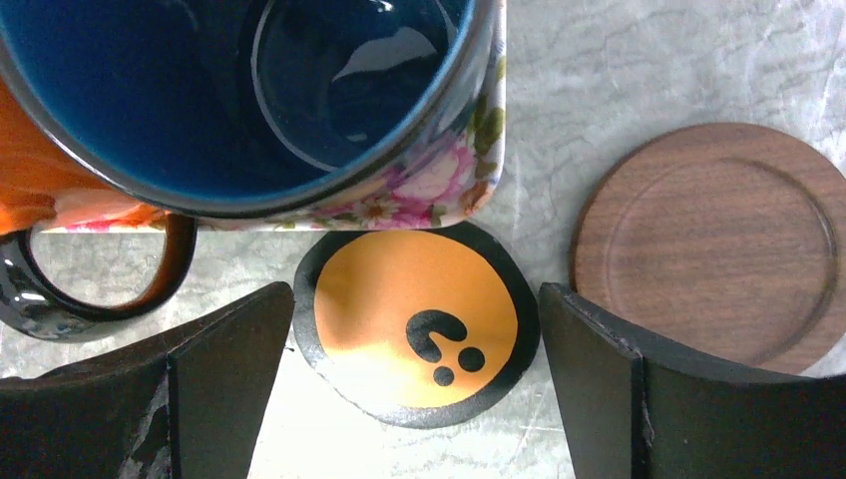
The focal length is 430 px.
> Is the dark brown coaster @ (709, 239) or the yellow-centred black coaster @ (418, 329) nearer my end effector?
the yellow-centred black coaster
